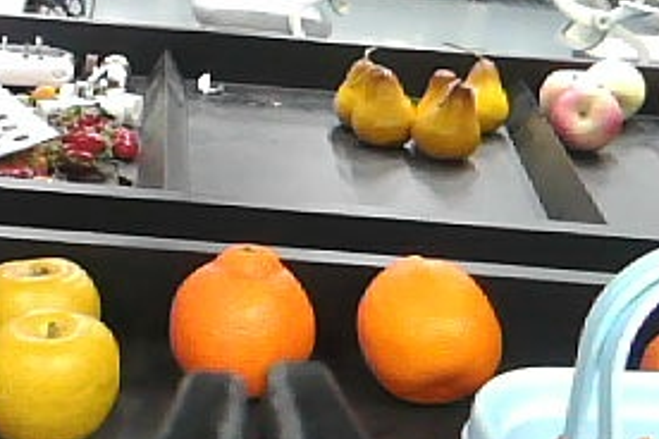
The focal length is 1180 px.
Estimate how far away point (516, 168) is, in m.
1.313
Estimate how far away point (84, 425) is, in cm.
66.2
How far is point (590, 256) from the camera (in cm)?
93.0
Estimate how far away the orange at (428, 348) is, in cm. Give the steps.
Real span ≈ 9.1 cm
Edges: (428, 258), (428, 402)
Span in pixels = 402 - 258 = 144 px
Distance = focal length × real span / span in pixels = 1180 × 9.1 / 144 = 74.6 cm
